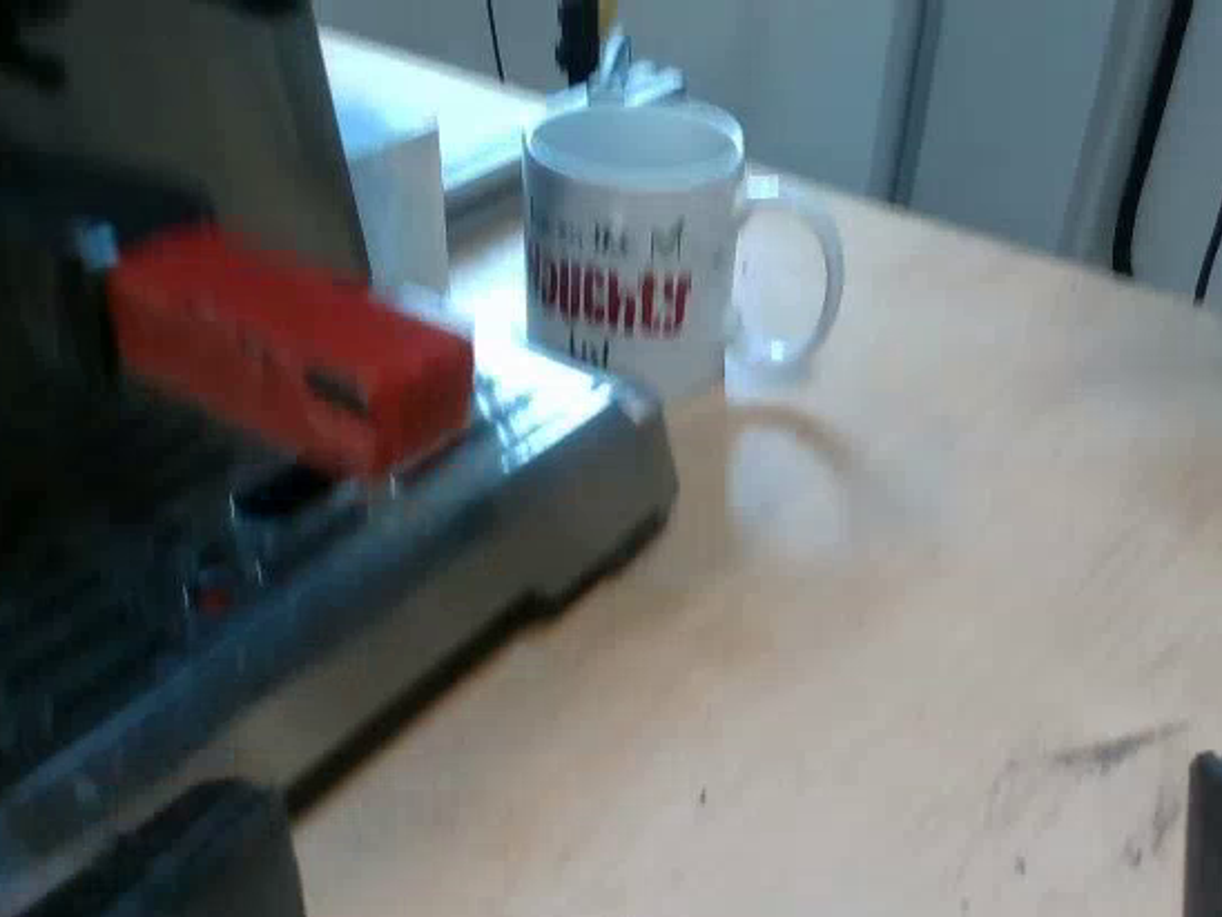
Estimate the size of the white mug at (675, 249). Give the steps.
Actual size: about 12.4 cm
Opposite edges: (527, 249), (841, 249)
Size in the image = 841 - 527 = 314 px
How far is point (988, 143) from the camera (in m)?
1.508
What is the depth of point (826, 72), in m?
1.494
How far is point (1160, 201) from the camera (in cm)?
149.7
